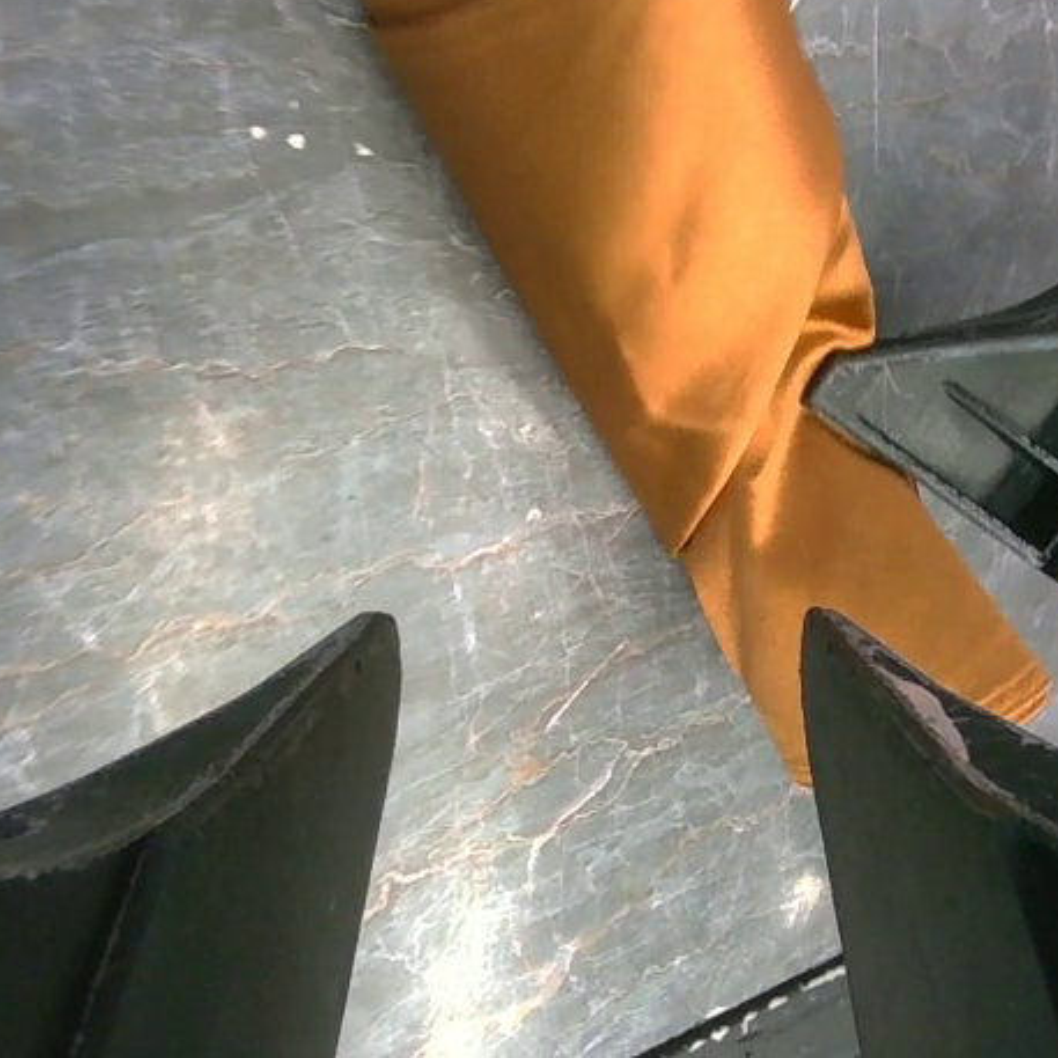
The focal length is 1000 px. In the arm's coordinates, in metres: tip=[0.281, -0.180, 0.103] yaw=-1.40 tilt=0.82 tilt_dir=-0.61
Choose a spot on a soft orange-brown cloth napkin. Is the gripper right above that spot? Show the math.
Soft orange-brown cloth napkin: at (603, 68)
Going straight down, the gripper lands at: (344, 481)
Offset right in the picture ≈ 0.042 m
Offset up in the picture ≈ 0.083 m
Picture right, in the arm's axes = (cos(yaw), sin(yaw)) = (cos(-1.40), sin(-1.40)) = (0.170, -0.985)
Picture up, in the arm's axes = (-sin(yaw), cos(yaw)) = (0.985, 0.170)
Move = offset right · picture right + offset up · picture up = 0.042 · (0.170, -0.985) + 0.083 · (0.985, 0.170) = (0.089, -0.027) m
New position = tip + move = (0.281, -0.180) + (0.089, -0.027) = (0.370, -0.207) m
Length of the move = √(0.089² + (-0.027)²) = 0.093 m
Lined up (within 0.02 m)? 0.093 ≥ 0.02, so no
